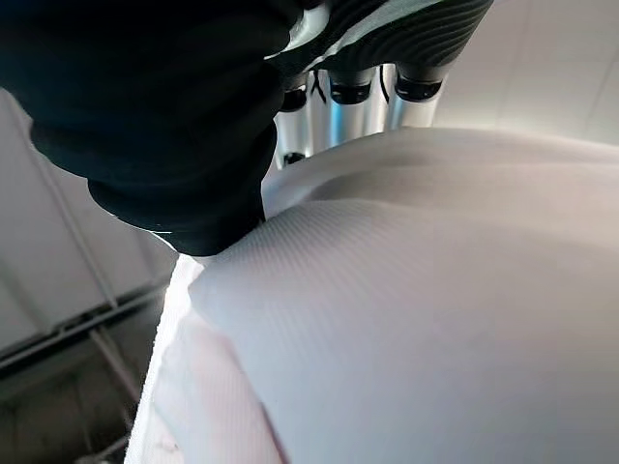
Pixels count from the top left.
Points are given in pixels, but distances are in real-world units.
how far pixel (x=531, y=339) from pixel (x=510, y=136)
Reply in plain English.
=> Around 3.2 inches.
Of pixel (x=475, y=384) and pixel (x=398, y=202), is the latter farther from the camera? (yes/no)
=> yes
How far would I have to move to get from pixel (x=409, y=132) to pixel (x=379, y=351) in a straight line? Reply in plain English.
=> About 3.4 inches.
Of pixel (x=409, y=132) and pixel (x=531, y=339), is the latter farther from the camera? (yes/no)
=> no
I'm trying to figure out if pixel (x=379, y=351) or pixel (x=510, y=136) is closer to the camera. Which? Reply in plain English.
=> The nearer one is pixel (x=379, y=351).
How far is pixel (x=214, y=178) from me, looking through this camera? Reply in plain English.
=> Its depth is about 2.5 inches.
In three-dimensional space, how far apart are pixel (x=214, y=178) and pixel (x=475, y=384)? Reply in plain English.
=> About 2.7 inches, straight-line.
